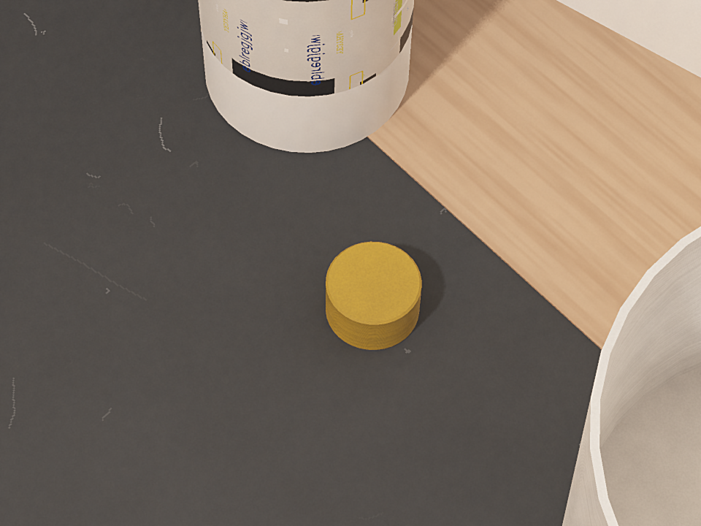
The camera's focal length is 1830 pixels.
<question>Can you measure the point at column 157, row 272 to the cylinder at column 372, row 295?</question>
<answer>Roughly 9.2 cm.</answer>
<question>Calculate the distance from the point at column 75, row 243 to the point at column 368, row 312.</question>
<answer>Approximately 12.8 cm.</answer>
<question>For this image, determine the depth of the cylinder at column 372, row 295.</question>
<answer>I'd say 70.7 cm.</answer>
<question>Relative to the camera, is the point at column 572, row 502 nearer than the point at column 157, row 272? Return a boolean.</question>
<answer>True</answer>
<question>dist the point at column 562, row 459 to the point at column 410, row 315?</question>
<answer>It comes to 8.0 cm.</answer>
